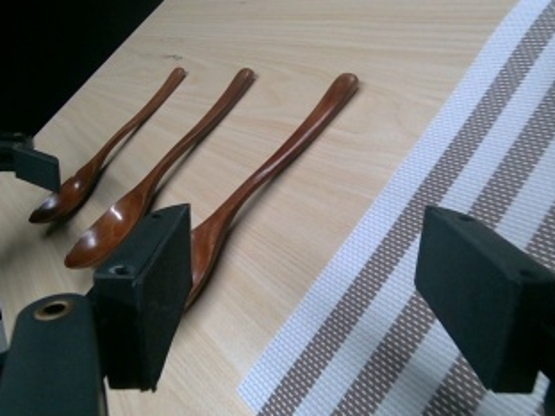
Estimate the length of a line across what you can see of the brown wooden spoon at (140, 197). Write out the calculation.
Real span ≈ 17.1 cm
Edges: (74, 267), (250, 85)
Span in the image = √((250 - 74)² + (267 - 85)²) = 253 px
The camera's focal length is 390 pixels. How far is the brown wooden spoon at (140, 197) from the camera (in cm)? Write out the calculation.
Distance from the camera = focal length · real span / span in the image = 390 · 17.1 / 253 = 26.4 cm
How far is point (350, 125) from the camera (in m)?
0.205
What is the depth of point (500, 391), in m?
0.071
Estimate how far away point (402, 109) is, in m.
0.192
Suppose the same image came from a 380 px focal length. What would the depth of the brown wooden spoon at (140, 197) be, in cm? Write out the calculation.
Distance from the camera = focal length · real span / span in the image = 380 · 17.1 / 253 = 25.7 cm
